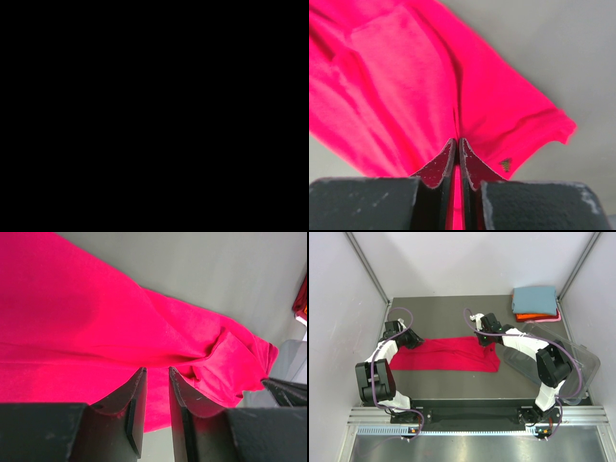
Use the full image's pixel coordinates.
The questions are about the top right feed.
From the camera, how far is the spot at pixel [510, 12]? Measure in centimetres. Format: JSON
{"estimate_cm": 19.0}
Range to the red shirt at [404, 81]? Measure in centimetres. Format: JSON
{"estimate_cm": 19.8}
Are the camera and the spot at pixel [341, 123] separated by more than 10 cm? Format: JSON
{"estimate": true}
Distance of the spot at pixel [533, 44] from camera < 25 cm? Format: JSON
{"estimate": true}
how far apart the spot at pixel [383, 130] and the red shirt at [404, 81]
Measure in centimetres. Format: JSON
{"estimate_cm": 6.2}
